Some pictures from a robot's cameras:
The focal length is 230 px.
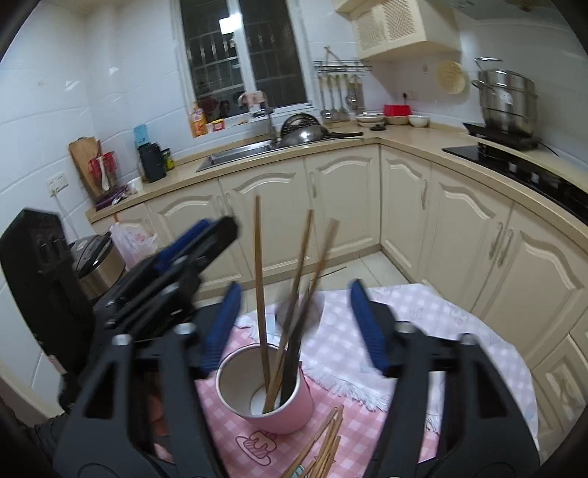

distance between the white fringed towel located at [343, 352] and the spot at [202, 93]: 1712 mm
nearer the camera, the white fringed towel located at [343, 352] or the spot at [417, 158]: the white fringed towel located at [343, 352]
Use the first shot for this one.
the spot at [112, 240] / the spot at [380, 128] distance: 1563 mm
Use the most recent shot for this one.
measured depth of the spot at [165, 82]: 1137 mm
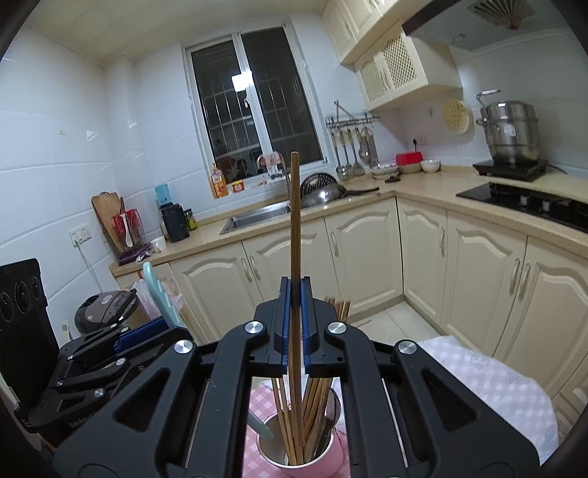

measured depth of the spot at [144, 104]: 1277 mm
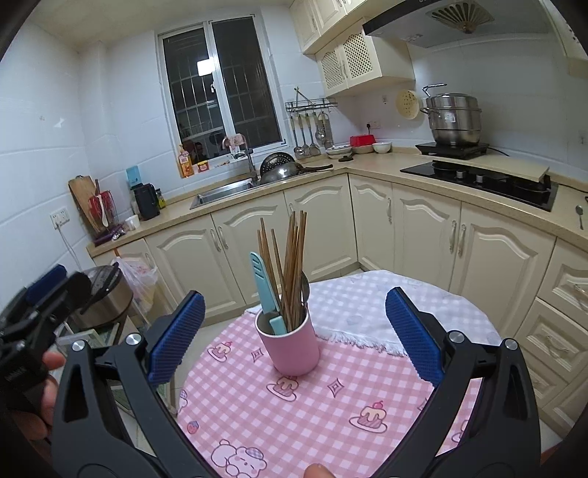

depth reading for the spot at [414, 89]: 1171 mm
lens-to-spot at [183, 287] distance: 1244 mm
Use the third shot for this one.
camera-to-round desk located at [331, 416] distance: 233 mm
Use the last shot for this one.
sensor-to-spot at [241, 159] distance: 1627 mm
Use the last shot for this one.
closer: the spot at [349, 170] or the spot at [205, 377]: the spot at [205, 377]
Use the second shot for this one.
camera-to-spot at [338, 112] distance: 1555 mm
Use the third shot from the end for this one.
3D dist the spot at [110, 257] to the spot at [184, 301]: 862 mm
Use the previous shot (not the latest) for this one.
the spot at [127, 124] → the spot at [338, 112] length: 1576 mm
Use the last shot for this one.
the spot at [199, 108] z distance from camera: 1514 mm
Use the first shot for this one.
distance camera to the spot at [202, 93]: 1333 mm
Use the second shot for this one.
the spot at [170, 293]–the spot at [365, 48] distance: 1969 mm
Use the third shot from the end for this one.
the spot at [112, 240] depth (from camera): 692 mm
